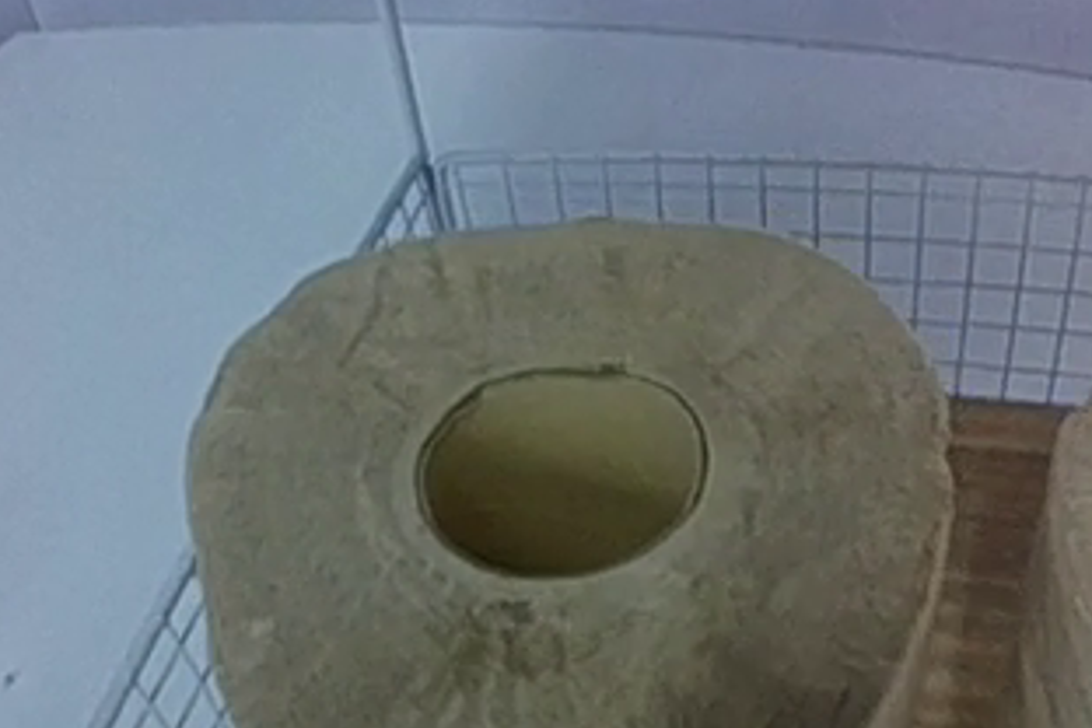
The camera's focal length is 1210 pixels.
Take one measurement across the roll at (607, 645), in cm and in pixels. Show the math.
True size ≈ 8.8 cm
Edges: (215, 645), (922, 645)
Apparent size = 922 - 215 = 707 px
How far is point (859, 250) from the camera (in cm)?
37.5
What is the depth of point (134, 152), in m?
0.509
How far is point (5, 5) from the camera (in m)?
0.682
